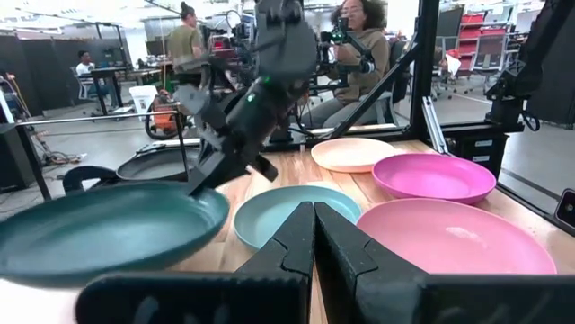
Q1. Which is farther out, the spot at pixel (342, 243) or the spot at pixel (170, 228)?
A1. The spot at pixel (170, 228)

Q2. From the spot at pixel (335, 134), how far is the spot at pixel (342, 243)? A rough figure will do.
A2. 73 centimetres

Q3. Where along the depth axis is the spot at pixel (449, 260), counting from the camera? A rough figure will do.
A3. 35 centimetres

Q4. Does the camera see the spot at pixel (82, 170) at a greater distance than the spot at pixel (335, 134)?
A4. No

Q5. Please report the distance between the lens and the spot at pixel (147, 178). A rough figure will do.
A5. 65 centimetres

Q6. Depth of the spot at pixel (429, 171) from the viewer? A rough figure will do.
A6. 58 centimetres

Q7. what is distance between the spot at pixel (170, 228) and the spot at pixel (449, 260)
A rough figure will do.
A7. 33 centimetres

